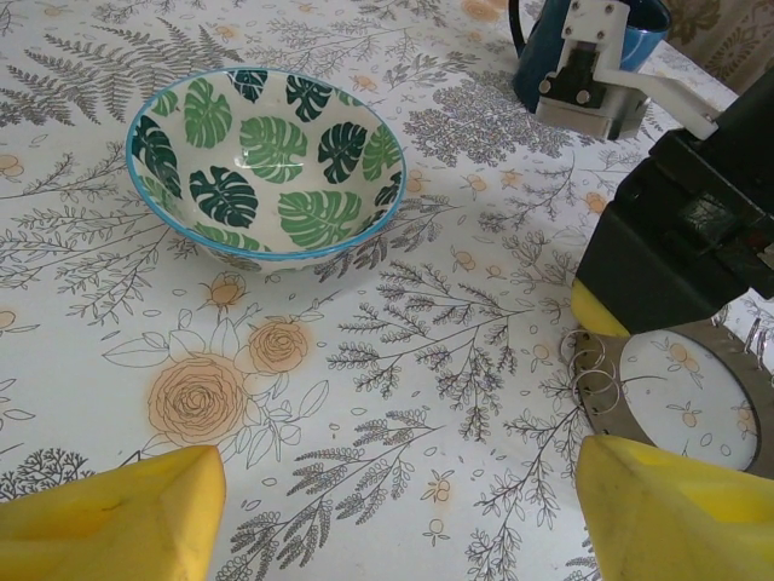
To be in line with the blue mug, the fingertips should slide 0.169 meters right.
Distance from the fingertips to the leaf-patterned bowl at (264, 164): 0.212 meters.
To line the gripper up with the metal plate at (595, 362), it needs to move 0.111 meters right.
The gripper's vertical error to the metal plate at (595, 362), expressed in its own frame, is 0.078 meters down.
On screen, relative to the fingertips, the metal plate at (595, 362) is higher.
